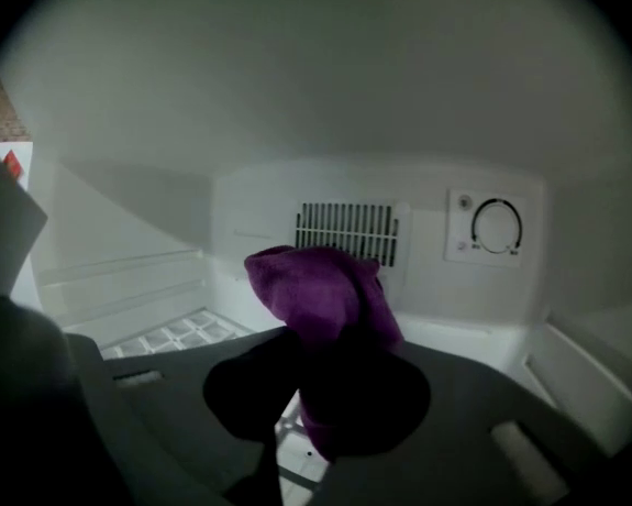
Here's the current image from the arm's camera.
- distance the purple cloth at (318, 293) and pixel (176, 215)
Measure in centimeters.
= 17.9
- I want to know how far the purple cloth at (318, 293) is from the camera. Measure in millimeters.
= 94
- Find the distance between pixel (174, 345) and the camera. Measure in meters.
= 0.125
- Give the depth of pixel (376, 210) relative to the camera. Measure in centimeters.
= 11.3
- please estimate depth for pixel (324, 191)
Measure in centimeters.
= 12.5
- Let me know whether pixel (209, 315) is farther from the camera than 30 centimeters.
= No
